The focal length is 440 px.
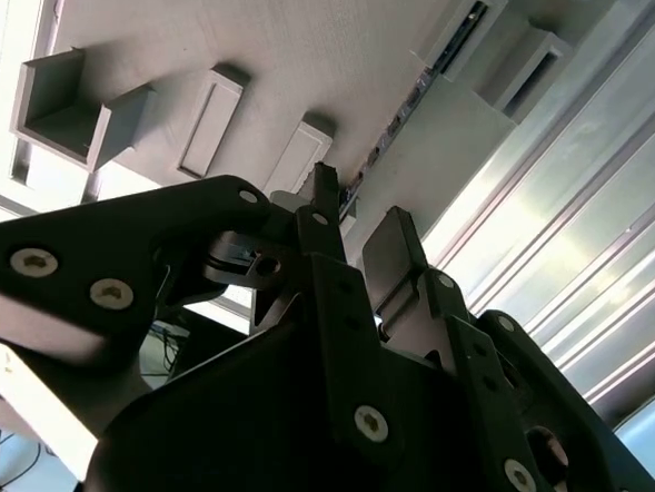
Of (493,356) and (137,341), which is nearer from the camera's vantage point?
(137,341)

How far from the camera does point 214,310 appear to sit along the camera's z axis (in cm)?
29.0

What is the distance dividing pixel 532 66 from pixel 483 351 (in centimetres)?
13.3

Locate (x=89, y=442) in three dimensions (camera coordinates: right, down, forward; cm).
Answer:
(-3.3, 2.7, 6.1)

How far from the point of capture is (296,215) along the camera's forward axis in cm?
12.0

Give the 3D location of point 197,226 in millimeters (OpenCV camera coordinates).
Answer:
(-28, -4, 95)

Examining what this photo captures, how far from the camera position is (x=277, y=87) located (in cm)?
20.8

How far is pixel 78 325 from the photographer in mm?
63

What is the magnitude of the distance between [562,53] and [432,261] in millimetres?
127

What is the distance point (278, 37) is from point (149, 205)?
0.135 metres

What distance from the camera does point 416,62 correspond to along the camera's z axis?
0.200 metres

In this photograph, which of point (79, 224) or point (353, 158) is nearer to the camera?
point (79, 224)

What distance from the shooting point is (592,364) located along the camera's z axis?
0.976 ft

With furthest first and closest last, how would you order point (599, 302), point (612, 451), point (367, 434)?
point (599, 302), point (612, 451), point (367, 434)

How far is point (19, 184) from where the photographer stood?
9.84 inches

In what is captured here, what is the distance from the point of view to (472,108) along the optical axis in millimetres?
210

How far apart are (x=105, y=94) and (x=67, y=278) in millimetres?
180

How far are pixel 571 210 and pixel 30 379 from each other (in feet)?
0.829

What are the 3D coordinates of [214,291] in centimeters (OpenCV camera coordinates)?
(-2.8, 1.1, 10.9)

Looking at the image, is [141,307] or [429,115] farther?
[429,115]

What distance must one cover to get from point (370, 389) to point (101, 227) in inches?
2.21

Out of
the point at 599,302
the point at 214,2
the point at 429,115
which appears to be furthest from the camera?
the point at 599,302

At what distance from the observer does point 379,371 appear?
7.6 cm
